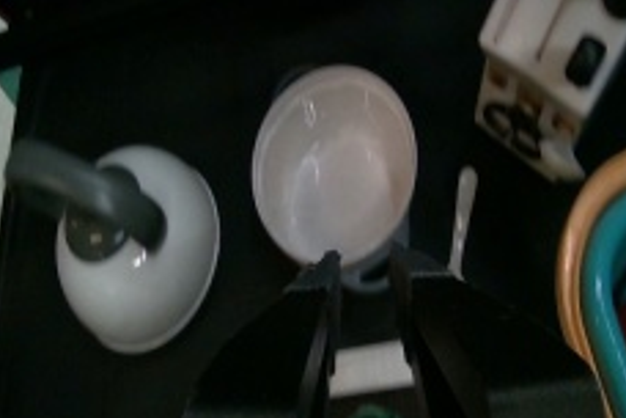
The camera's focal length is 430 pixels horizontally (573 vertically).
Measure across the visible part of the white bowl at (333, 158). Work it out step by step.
Physical span ≈ 11.9 cm
Opposite edges: (253, 167), (415, 167)
Span in pixels = 415 - 253 = 162 px
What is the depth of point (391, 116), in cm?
32.6
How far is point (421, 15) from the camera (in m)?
0.413
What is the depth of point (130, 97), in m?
0.425
